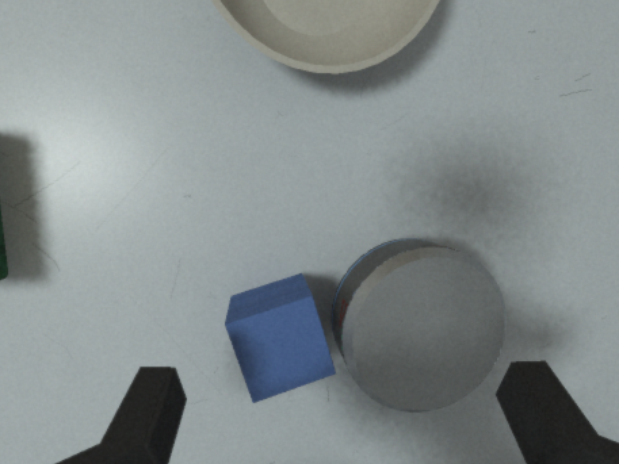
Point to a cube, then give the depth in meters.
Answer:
(278, 337), 0.159 meters

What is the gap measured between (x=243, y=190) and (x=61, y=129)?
86mm

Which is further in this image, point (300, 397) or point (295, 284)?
point (300, 397)

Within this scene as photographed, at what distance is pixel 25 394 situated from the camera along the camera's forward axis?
186 millimetres

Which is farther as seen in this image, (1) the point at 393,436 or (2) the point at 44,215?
(1) the point at 393,436

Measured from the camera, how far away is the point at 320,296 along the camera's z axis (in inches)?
7.88

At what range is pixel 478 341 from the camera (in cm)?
17.8

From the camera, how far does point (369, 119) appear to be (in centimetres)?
19.0

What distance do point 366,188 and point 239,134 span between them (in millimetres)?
71

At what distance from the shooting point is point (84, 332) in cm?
18.6

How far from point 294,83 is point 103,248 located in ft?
0.41

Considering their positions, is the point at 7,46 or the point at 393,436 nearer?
the point at 7,46

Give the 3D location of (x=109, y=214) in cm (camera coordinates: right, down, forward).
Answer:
(-9.7, -0.9, 17.9)

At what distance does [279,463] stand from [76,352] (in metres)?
0.13

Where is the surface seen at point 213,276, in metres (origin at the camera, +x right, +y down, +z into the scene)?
(-0.050, 0.023, 0.191)

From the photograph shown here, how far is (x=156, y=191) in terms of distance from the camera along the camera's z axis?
0.593ft

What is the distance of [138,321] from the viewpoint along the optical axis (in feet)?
0.62

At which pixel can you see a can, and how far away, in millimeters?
(417, 323), 172 millimeters

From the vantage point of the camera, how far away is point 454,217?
0.670 ft
